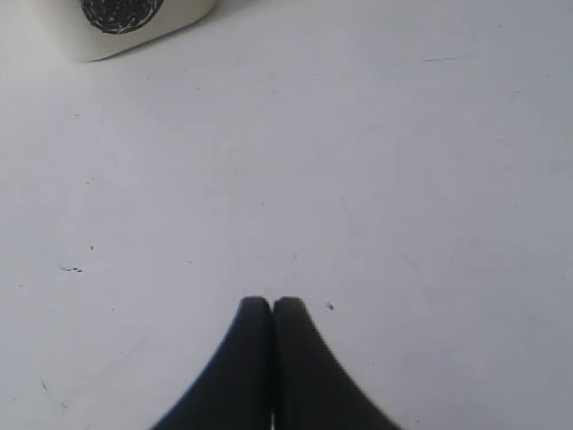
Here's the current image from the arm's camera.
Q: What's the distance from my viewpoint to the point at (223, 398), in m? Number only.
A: 0.079
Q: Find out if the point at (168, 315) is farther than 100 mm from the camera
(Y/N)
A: Y
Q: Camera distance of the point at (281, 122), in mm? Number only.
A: 370
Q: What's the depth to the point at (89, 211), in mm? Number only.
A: 346
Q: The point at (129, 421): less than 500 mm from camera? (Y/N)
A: Y
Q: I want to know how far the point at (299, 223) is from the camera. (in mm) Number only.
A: 307
